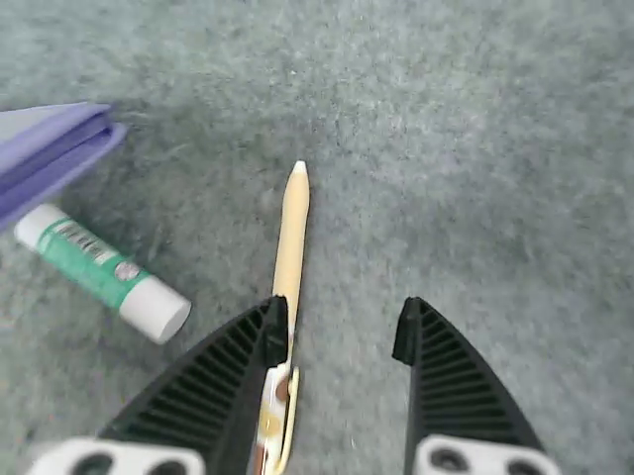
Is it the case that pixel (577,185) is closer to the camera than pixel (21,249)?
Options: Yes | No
Yes
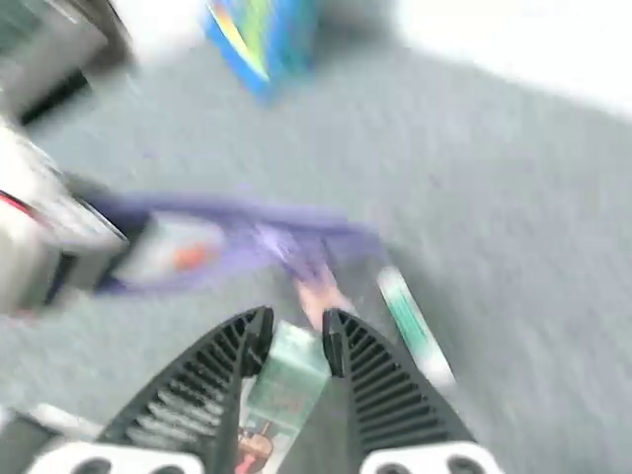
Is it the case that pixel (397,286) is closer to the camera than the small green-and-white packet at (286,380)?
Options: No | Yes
No
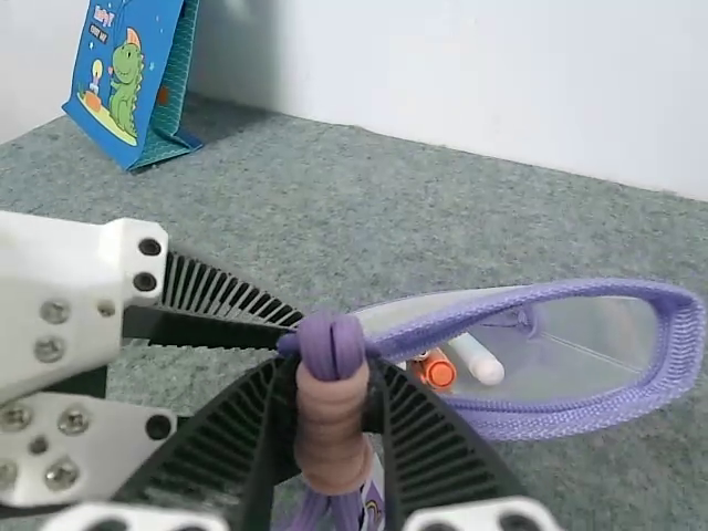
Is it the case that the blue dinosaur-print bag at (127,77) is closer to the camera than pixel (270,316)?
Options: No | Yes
No
